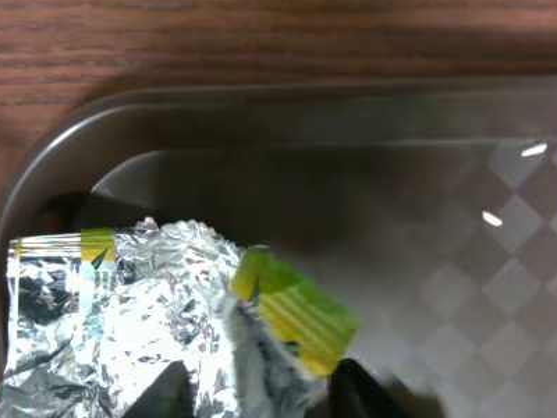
What's the distance to the surface at (x=333, y=230) from the camera position?
About 12.6 cm.
If I'm looking through this camera, how far away is the surface at (x=276, y=126)?
About 12.2 cm.
How long would a straight line from the surface at (x=6, y=38) to the surface at (x=105, y=395) be?
About 10.2 cm.
What distance is the surface at (x=151, y=269) from the camera at?
About 10.0 cm.
